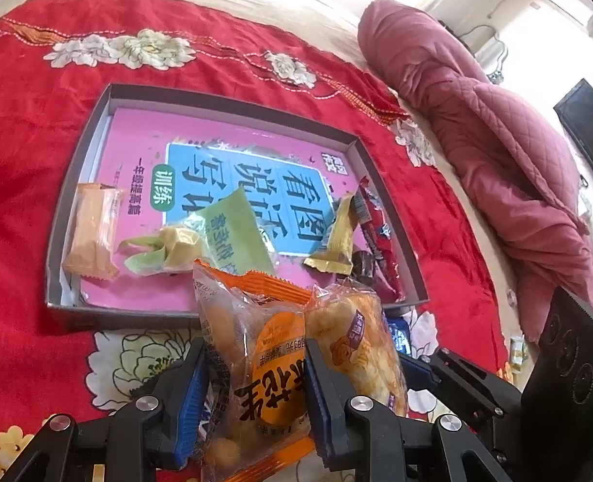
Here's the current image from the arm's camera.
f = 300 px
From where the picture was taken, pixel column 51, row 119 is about nineteen centimetres away.
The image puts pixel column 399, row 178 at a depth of forty-three centimetres.
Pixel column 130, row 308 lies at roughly sixteen centimetres from the camera.
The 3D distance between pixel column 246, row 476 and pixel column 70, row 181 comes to twenty centimetres.
